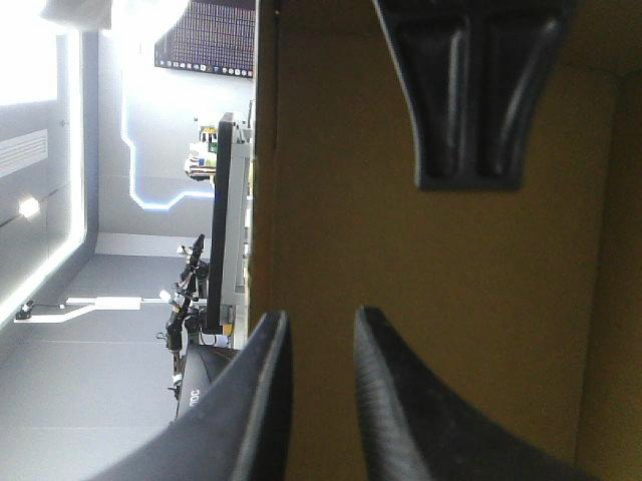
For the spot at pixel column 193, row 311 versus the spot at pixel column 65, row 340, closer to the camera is the spot at pixel column 193, row 311.
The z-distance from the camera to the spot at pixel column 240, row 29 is 5.2 m.
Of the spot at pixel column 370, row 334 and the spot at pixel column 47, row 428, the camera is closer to the spot at pixel column 370, row 334.
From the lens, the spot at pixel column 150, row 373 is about 3.8 m away.
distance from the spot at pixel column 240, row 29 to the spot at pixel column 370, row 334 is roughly 5.5 m
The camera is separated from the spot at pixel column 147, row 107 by 5.2 m.
